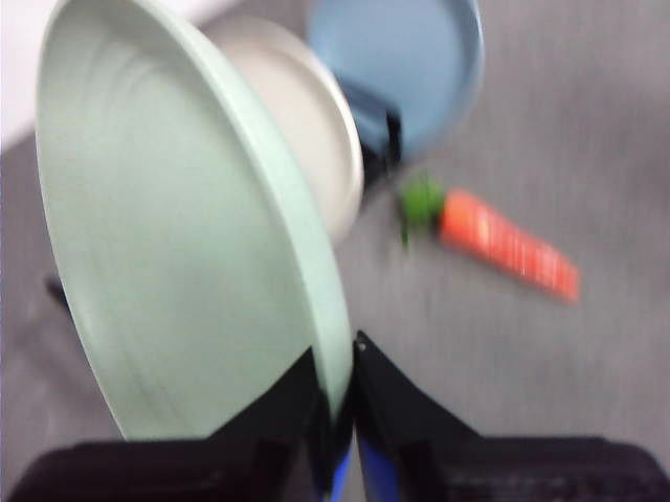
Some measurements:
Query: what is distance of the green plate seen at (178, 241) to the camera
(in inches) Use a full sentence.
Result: The distance from the camera to the green plate seen at (178, 241) is 6.9 inches.
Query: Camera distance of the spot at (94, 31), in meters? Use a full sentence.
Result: Looking through the camera, the spot at (94, 31) is about 0.160 meters away.
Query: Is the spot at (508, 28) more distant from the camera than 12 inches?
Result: Yes
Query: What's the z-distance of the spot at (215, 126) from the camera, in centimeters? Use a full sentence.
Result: In camera coordinates, the spot at (215, 126) has a depth of 14.4 centimeters.
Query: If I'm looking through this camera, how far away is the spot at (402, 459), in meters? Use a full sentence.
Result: Relative to the camera, the spot at (402, 459) sits at a depth of 0.069 meters.
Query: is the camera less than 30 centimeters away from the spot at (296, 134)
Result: No
